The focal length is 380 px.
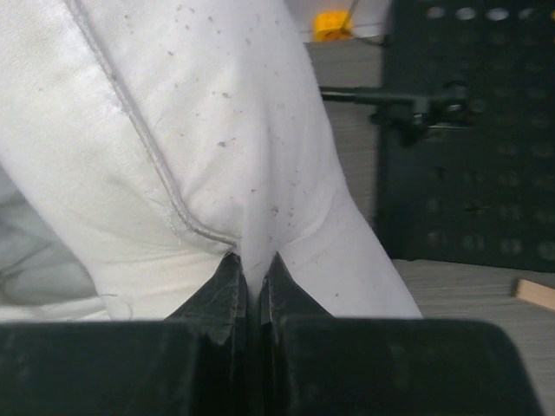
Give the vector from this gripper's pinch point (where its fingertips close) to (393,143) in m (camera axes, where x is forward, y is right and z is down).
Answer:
(0.357, 0.162, -0.106)

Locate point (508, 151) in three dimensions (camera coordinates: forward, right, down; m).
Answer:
(0.486, 0.294, -0.072)

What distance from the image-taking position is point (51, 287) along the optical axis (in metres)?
0.47

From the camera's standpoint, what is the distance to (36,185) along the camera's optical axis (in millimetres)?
140

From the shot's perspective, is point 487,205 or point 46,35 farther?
point 487,205

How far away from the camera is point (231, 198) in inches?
5.22

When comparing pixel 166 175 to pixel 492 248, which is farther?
pixel 492 248

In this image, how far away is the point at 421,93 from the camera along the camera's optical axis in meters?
0.47

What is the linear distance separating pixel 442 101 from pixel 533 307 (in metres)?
0.28

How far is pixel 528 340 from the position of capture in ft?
1.52

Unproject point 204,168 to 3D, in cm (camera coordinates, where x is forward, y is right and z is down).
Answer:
(13.1, -2.6, -1.4)

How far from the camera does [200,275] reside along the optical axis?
5.59 inches

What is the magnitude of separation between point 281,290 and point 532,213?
476 millimetres

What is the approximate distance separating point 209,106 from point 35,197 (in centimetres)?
7.8

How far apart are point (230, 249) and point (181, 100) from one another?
2.16 inches

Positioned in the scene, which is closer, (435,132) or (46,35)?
(46,35)

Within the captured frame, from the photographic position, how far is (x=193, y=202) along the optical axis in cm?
13.1

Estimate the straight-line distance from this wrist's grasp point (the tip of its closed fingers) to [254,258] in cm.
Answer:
2.4

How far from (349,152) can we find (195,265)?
44.0cm

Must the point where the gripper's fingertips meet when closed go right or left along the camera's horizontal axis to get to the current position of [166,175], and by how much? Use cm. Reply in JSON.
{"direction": "left", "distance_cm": 2.9}

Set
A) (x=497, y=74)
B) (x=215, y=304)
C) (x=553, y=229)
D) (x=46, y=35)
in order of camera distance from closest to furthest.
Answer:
(x=215, y=304)
(x=46, y=35)
(x=553, y=229)
(x=497, y=74)

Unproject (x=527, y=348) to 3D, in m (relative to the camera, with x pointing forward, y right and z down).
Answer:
(0.460, 0.303, 0.171)

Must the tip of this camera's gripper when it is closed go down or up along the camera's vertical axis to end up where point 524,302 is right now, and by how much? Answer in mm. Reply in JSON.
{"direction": "down", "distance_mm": 99}

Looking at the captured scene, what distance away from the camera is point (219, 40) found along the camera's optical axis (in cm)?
13.6

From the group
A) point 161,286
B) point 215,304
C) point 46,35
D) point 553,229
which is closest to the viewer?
point 215,304

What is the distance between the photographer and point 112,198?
5.29 inches

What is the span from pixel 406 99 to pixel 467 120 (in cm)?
9.0
